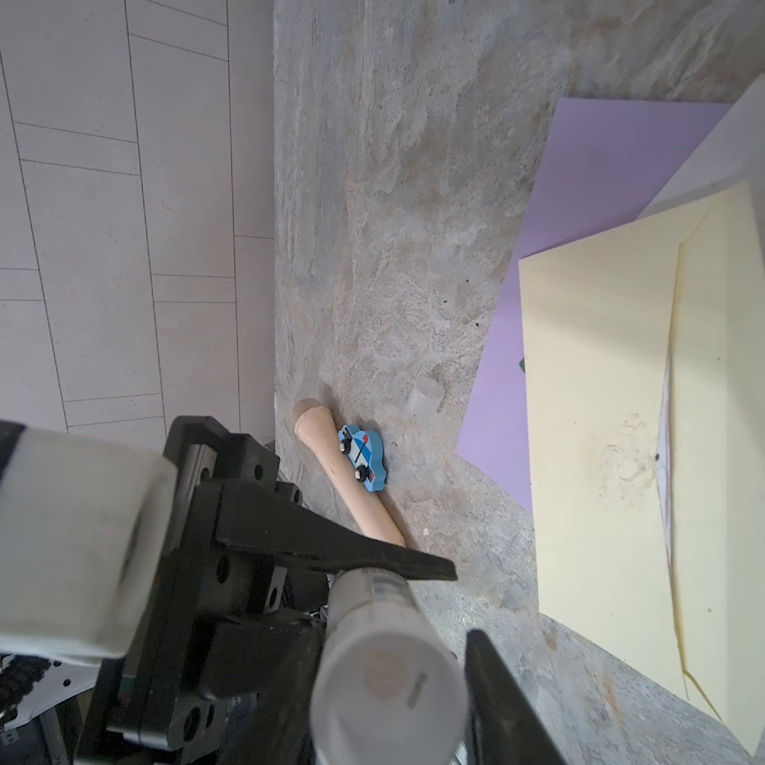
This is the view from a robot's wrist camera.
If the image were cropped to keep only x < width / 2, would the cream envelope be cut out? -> yes
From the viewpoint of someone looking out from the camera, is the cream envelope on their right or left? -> right
